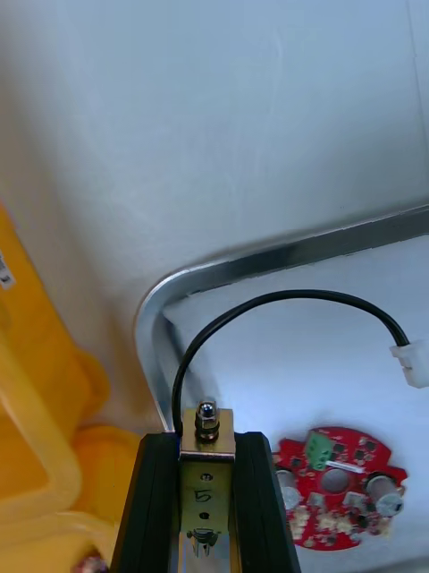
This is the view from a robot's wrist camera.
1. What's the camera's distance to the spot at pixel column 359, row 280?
about 187mm
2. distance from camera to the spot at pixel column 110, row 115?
about 167mm
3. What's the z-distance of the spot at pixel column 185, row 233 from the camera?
about 184mm
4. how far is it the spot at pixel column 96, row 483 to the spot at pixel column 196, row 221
about 146mm
